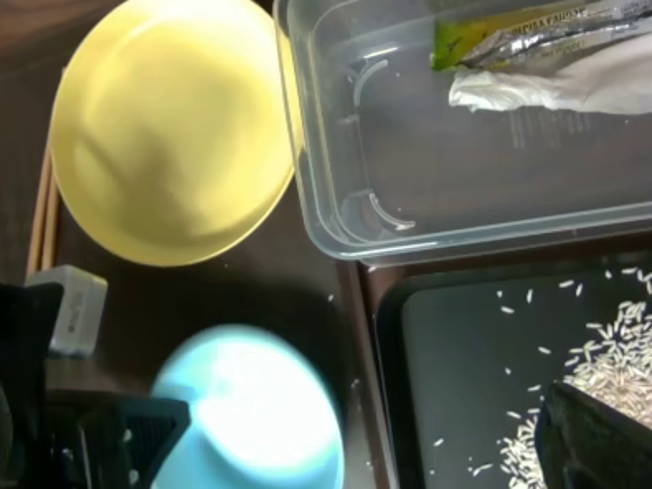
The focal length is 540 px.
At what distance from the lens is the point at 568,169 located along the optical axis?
29.9 cm

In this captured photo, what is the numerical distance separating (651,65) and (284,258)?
8.49 inches

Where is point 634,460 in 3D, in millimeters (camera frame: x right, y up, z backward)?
(41, -29, -76)

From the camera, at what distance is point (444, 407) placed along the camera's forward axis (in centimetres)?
31.3

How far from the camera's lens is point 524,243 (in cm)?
30.4

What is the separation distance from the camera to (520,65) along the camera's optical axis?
279mm

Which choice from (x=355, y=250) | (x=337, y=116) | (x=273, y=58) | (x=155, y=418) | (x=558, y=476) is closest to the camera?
(x=558, y=476)

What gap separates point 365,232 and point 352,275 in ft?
0.092

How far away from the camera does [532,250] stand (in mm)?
304

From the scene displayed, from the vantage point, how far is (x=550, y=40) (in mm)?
271

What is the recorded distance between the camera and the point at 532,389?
303 mm

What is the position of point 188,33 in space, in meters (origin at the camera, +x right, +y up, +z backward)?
(-0.094, 0.144, -0.353)

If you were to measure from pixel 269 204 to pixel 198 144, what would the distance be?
7.0 centimetres

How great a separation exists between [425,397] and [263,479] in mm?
113

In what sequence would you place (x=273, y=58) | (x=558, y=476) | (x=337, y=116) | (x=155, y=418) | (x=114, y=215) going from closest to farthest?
(x=558, y=476) → (x=155, y=418) → (x=337, y=116) → (x=273, y=58) → (x=114, y=215)

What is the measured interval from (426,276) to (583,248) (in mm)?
82

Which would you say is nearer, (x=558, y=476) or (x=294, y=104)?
(x=558, y=476)

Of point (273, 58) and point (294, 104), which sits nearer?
point (294, 104)

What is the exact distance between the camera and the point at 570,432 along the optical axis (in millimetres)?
90

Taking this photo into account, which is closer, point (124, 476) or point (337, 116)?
point (124, 476)

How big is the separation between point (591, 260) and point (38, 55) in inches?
15.66

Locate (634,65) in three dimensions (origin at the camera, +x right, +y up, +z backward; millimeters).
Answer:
(150, 88, -277)

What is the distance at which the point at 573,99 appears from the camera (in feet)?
0.932
